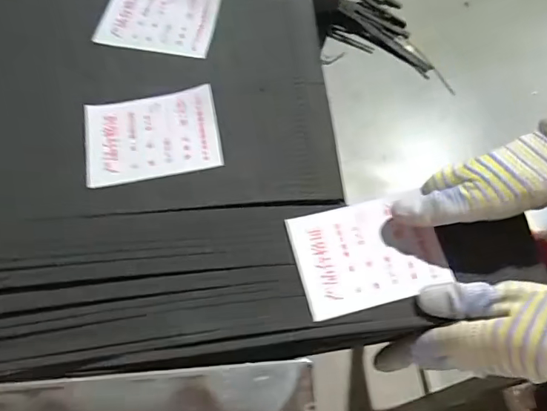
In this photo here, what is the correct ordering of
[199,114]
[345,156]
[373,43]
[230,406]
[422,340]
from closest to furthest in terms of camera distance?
[230,406]
[422,340]
[199,114]
[345,156]
[373,43]

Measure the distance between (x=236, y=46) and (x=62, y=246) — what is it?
223 mm

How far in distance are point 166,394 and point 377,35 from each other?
5.406ft

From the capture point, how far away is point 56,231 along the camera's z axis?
1.166 feet

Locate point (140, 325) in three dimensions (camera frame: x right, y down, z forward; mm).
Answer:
(-90, 81, 321)

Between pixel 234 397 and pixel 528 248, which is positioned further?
pixel 528 248

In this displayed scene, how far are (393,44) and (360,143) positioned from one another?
1.491ft

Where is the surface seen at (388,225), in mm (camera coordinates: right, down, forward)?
(87, 15, 354)

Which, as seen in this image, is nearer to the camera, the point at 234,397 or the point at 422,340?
the point at 234,397

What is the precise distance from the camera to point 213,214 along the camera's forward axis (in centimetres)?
35.2

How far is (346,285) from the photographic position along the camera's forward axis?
0.333 metres

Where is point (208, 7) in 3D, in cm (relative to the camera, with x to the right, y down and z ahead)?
(-6.0, -18.4, 43.7)

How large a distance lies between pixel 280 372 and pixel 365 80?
4.745ft

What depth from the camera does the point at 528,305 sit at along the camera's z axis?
28.5 centimetres

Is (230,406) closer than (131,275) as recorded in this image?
Yes

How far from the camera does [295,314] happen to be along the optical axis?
0.324 metres

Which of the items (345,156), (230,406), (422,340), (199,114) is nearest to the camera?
(230,406)

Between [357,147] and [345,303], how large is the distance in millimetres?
1216

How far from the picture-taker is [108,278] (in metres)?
0.338

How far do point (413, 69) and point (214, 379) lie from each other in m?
1.566

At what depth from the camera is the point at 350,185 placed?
1.462 m

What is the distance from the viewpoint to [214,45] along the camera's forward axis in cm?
41.5

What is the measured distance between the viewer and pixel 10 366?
0.314 m
